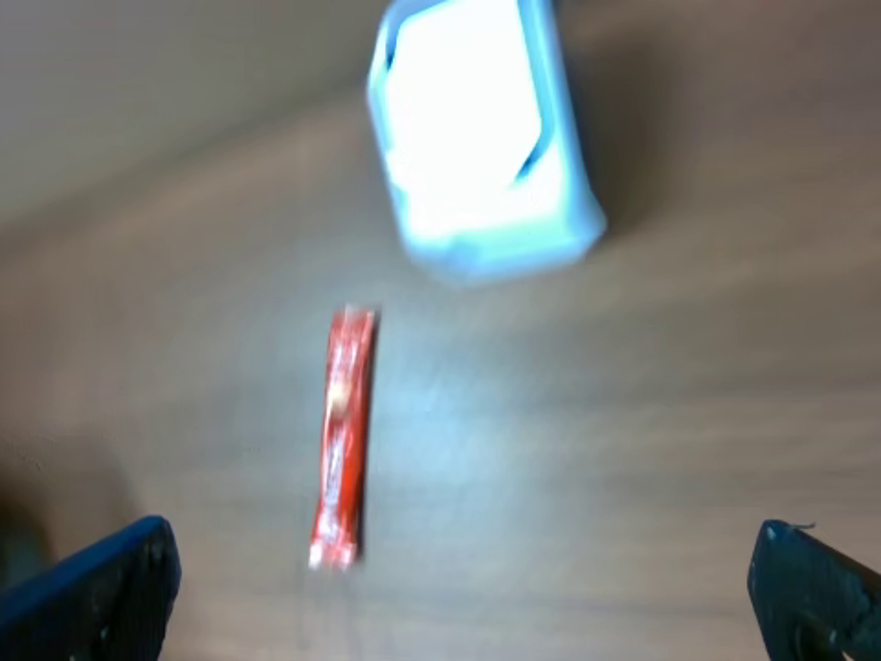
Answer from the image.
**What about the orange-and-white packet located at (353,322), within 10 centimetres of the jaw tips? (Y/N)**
N

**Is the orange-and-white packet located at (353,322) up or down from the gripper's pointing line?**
down

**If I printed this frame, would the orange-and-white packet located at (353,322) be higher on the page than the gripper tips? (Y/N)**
Y

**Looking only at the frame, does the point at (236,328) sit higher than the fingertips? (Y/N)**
Y

